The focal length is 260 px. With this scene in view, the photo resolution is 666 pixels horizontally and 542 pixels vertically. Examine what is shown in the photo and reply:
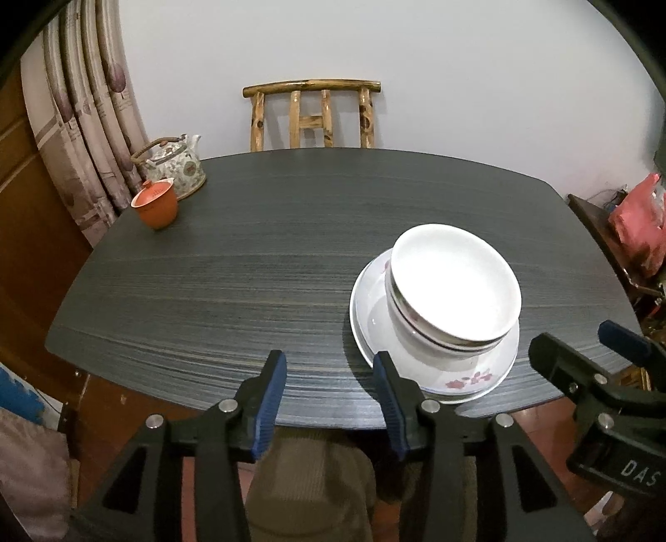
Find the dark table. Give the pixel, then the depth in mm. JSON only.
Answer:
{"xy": [229, 292], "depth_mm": 289}

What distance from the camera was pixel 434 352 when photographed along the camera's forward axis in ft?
0.540

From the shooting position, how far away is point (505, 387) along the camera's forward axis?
203 mm

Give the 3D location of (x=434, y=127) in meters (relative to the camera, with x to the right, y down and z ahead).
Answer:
(0.326, -0.485, 0.634)

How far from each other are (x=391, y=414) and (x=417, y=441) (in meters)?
0.019

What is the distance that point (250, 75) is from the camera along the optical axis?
548mm

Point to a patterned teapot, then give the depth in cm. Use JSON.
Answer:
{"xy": [177, 165], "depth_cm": 39.5}

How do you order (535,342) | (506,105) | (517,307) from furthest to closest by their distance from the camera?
(506,105) → (517,307) → (535,342)

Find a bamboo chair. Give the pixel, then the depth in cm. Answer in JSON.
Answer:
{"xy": [311, 124], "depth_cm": 62.2}

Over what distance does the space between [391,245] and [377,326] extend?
148 millimetres

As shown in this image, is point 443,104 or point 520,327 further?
point 443,104

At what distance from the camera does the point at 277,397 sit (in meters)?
0.094

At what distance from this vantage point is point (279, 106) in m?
0.638

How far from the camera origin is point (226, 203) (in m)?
0.414

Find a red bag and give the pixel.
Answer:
(641, 225)

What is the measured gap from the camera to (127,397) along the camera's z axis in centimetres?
64.7

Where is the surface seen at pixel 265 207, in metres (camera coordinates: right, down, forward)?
(-0.105, -0.125, 0.395)

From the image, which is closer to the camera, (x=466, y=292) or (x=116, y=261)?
(x=466, y=292)

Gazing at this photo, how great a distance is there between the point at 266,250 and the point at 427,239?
21.1 cm

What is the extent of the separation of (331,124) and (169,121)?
607 millimetres

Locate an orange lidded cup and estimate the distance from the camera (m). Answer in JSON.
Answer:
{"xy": [156, 204], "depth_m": 0.335}

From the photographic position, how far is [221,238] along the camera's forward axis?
0.352 meters
